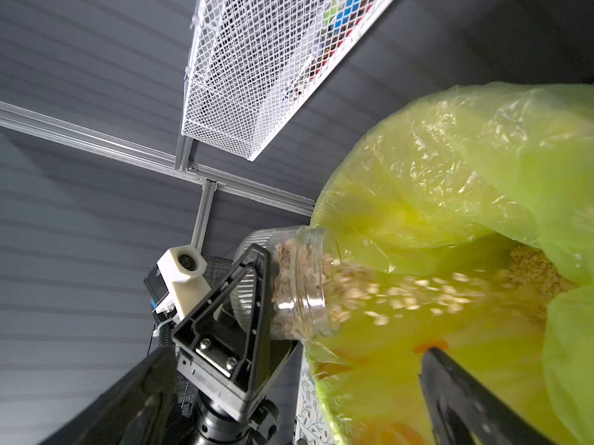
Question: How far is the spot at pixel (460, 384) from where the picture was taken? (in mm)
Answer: roughly 74 mm

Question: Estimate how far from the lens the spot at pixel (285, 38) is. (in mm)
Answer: roughly 292 mm

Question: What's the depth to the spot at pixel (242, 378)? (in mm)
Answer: roughly 142 mm

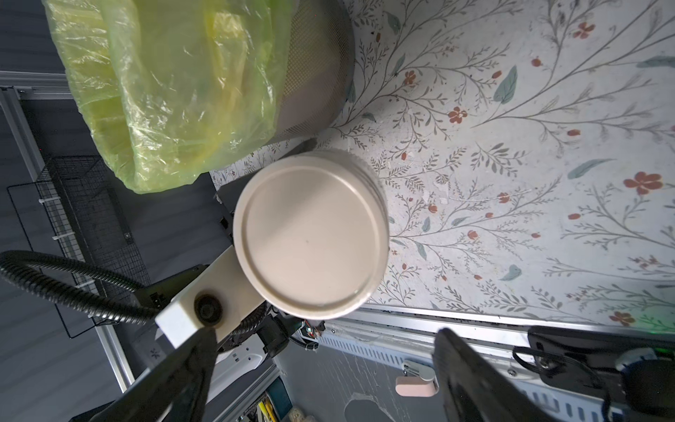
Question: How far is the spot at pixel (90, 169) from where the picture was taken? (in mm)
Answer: roughly 642 mm

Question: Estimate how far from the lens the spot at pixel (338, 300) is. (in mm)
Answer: roughly 120 mm

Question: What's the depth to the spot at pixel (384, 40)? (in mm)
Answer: roughly 312 mm

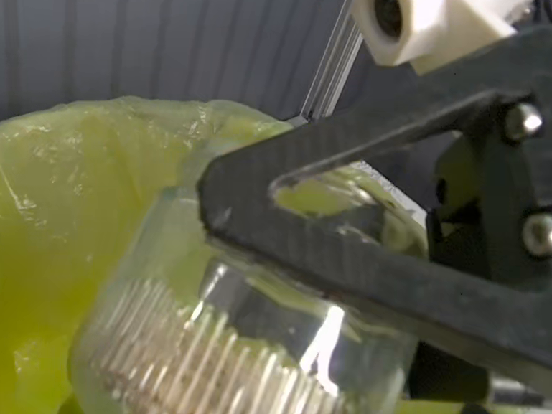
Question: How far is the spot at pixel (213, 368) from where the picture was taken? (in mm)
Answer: roughly 92 mm

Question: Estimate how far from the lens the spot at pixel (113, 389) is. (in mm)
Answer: roughly 91 mm

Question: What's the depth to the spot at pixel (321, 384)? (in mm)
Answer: roughly 97 mm

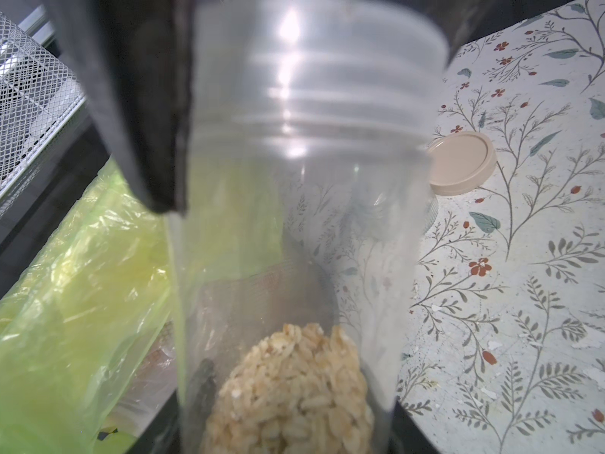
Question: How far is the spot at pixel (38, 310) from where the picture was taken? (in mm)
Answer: roughly 103 mm

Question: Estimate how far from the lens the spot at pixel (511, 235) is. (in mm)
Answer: roughly 275 mm

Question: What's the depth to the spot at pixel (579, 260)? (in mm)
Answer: roughly 237 mm

